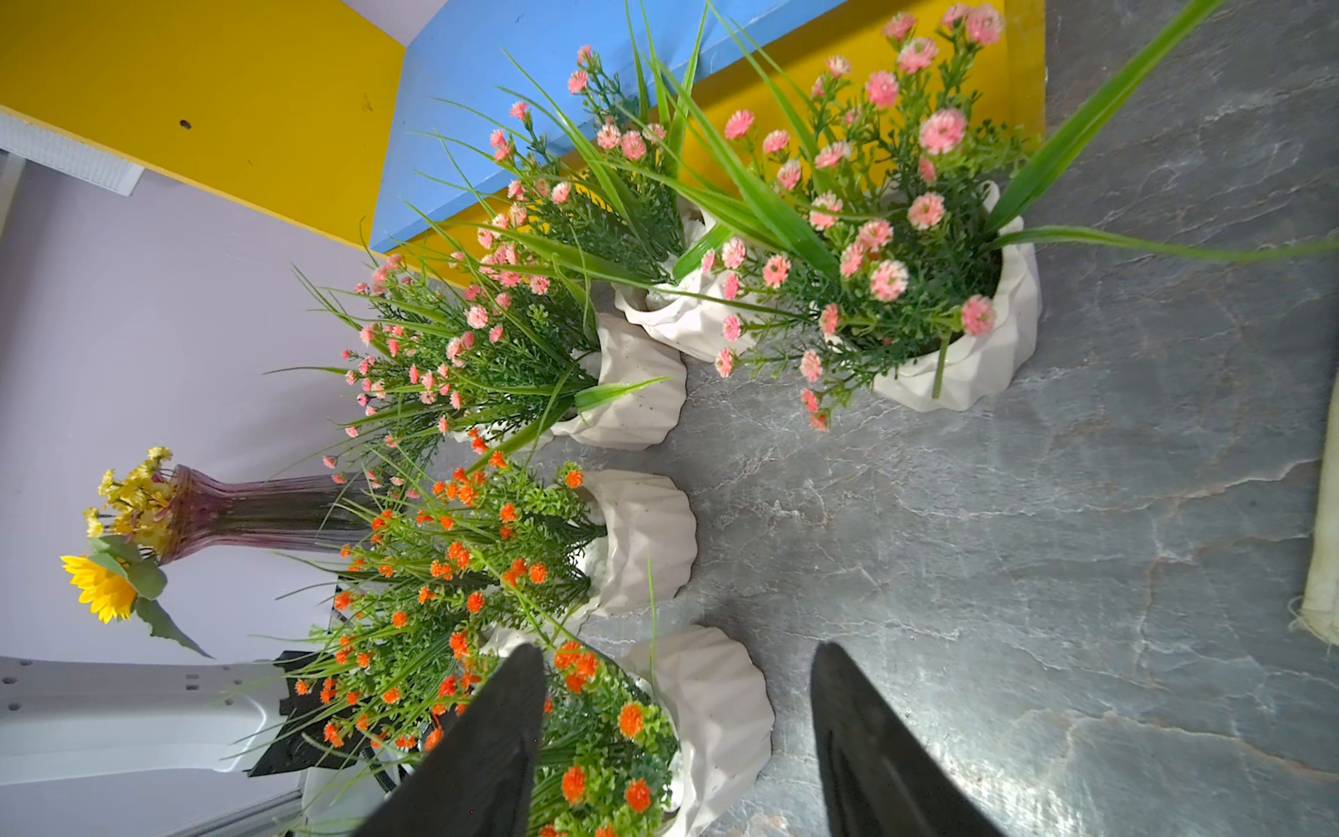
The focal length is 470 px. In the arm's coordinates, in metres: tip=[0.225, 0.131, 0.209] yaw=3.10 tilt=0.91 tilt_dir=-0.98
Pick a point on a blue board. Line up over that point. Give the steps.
Blue board: at (457, 68)
Where the gripper would land: (904, 583)
Error right in the image ~ -0.250 m
Error up in the image ~ 0.344 m
Image right, in the arm's axes = (cos(yaw), sin(yaw)) = (cos(3.10), sin(3.10)) = (-0.999, 0.042)
Image up, in the arm's axes = (-sin(yaw), cos(yaw)) = (-0.042, -0.999)
Move = error right * image right + error up * image up = -0.250 * (-0.999, 0.042) + 0.344 * (-0.042, -0.999) = (0.235, -0.354) m
Target = tip + move = (0.225, 0.131) + (0.235, -0.354) = (0.460, -0.223) m
Length of the move = sqrt(0.235**2 + (-0.354)**2) = 0.425 m
Already lined up (within 0.02 m)? 0.425 >= 0.02, so no
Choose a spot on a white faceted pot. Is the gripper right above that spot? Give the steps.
White faceted pot: at (630, 423)
Where the gripper would land: (904, 583)
Error right in the image ~ -0.156 m
Error up in the image ~ 0.092 m
Image right, in the arm's axes = (cos(yaw), sin(yaw)) = (cos(3.10), sin(3.10)) = (-0.999, 0.042)
Image up, in the arm's axes = (-sin(yaw), cos(yaw)) = (-0.042, -0.999)
Move = error right * image right + error up * image up = -0.156 * (-0.999, 0.042) + 0.092 * (-0.042, -0.999) = (0.152, -0.098) m
Target = tip + move = (0.225, 0.131) + (0.152, -0.098) = (0.377, 0.033) m
Length of the move = sqrt(0.152**2 + (-0.098)**2) = 0.181 m
Lined up (within 0.02 m)? 0.181 >= 0.02, so no
